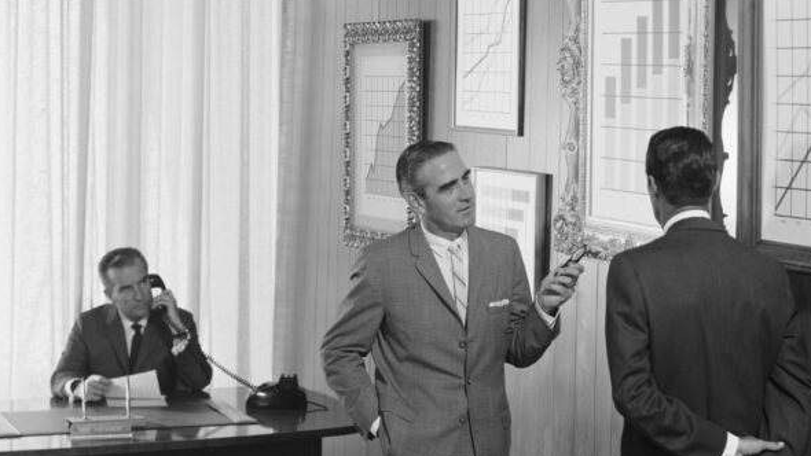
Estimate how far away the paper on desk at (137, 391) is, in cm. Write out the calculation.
Endpoints: (106, 397), (166, 397)
Physical size ≈ 21.9 cm
Size in the image = 166 - 106 = 60 px
Focal length ≈ 1480 px
Distance = focal length · physical size / size in the image = 1480 · 21.9 / 60 = 540.2 cm
